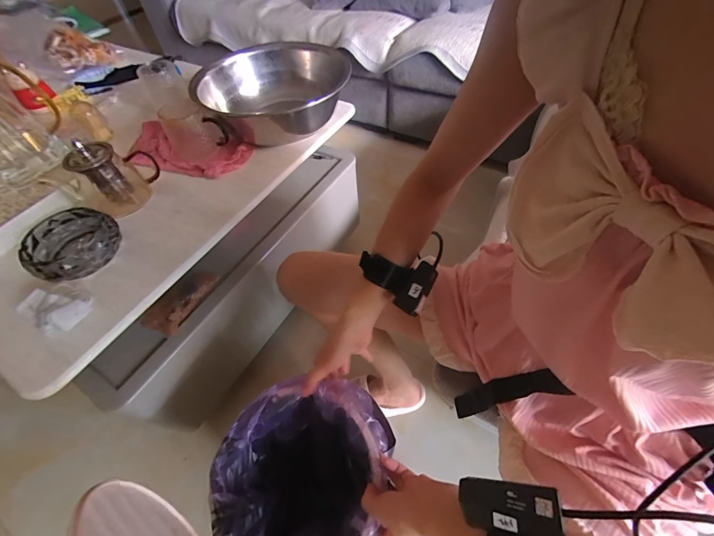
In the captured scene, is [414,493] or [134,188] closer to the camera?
[414,493]

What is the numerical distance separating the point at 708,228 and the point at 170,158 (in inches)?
29.39

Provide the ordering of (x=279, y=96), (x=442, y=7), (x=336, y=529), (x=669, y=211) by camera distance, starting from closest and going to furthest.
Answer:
1. (x=669, y=211)
2. (x=336, y=529)
3. (x=279, y=96)
4. (x=442, y=7)

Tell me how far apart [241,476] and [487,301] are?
0.433 m

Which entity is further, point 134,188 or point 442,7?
point 442,7

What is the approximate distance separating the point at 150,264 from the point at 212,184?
0.190 meters

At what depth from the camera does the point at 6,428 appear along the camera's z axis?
0.852 metres

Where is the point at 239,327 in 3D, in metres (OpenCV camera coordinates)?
(-0.258, 0.130, 0.704)

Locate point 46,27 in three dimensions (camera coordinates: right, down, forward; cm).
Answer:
(-101.4, -78.3, 104.4)

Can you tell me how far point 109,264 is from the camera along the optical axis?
0.503m

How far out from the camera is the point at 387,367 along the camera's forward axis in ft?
2.267

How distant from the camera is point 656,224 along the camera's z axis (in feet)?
0.613

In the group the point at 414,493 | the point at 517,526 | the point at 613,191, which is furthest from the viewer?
the point at 414,493

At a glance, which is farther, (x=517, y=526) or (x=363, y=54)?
(x=363, y=54)

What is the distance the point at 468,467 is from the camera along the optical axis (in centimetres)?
70.2

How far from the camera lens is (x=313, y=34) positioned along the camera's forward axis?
1.339 meters

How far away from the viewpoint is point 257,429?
1.474 feet

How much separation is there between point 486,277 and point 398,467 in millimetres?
280

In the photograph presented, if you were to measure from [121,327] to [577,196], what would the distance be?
1.757 feet

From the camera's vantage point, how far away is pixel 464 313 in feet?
1.554

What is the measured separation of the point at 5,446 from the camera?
823 millimetres

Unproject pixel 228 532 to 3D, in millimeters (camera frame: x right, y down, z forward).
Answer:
(-158, 324, 393)

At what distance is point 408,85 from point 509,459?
3.974ft
